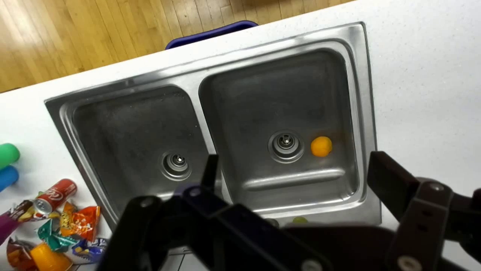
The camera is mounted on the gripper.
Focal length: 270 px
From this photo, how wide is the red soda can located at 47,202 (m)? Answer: 0.055
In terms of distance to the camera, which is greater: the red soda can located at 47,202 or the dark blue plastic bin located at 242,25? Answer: dark blue plastic bin
